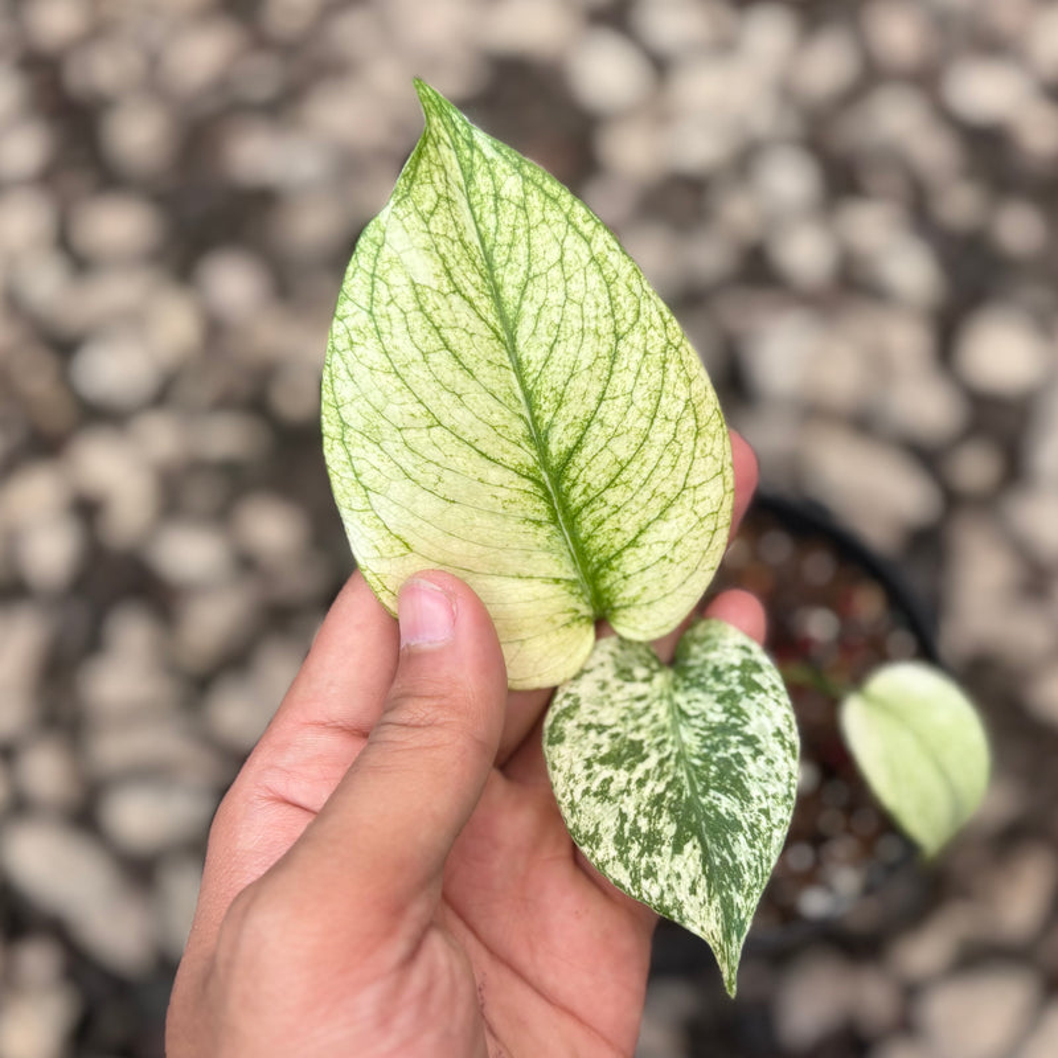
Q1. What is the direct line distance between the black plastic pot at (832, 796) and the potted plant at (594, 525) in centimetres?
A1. Between the black plastic pot at (832, 796) and the potted plant at (594, 525), the distance is 14.5 cm.

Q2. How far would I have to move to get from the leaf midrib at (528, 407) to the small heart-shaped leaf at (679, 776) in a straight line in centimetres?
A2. From the leaf midrib at (528, 407) to the small heart-shaped leaf at (679, 776) it is 7.7 cm.

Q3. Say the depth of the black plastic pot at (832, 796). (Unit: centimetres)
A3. The range from the camera to the black plastic pot at (832, 796) is 44.3 cm.

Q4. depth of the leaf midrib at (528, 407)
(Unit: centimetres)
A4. The leaf midrib at (528, 407) is at a depth of 32.2 cm.

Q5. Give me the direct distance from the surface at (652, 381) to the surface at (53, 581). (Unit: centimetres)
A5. Between the surface at (652, 381) and the surface at (53, 581), the distance is 25.5 cm.

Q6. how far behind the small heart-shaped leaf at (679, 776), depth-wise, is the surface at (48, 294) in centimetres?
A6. Compared with the small heart-shaped leaf at (679, 776), the surface at (48, 294) is farther from the lens by 21.6 cm.

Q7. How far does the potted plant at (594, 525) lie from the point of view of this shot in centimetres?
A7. The camera is separated from the potted plant at (594, 525) by 33.6 cm.

